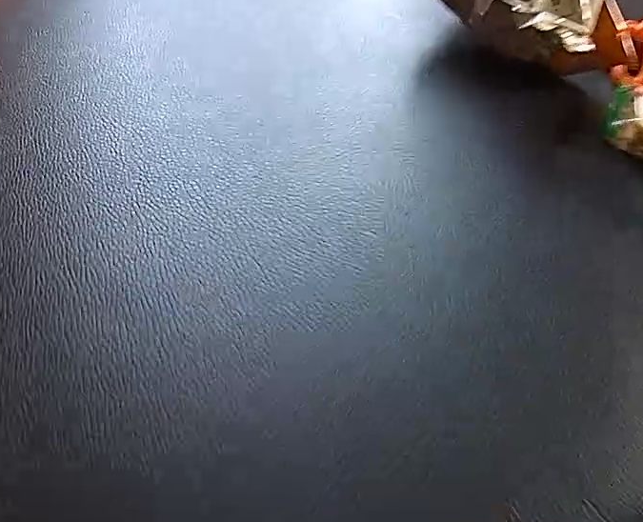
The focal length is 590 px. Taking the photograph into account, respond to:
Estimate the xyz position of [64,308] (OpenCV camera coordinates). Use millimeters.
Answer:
(-84, 12, 177)

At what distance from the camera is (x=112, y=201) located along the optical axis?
0.21 metres

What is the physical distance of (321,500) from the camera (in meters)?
0.14

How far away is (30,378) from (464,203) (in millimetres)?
164

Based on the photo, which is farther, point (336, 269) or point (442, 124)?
point (442, 124)

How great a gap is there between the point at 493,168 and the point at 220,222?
11.3 cm

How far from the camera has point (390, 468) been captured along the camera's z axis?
149 mm

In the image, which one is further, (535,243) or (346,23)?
(346,23)

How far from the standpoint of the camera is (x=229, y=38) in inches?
11.45

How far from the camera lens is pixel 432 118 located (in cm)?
25.4

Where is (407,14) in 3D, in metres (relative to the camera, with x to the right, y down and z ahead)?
(0.045, -0.149, 0.325)

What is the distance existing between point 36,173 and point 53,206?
0.079ft

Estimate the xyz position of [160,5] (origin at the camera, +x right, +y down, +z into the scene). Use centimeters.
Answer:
(-9.8, -15.4, 31.7)

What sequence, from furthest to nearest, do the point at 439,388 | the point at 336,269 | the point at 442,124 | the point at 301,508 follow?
1. the point at 442,124
2. the point at 336,269
3. the point at 439,388
4. the point at 301,508

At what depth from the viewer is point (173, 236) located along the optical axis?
0.20 m

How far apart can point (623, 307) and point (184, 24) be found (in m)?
0.26

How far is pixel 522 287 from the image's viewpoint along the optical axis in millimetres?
194

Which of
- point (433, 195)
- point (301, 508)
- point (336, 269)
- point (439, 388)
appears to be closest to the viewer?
point (301, 508)

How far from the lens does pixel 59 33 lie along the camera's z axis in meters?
0.30

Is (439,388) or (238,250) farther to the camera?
(238,250)

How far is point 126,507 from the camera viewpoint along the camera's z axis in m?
0.14

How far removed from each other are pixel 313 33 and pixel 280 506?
242mm

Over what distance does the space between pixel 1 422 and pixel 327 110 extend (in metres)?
0.18
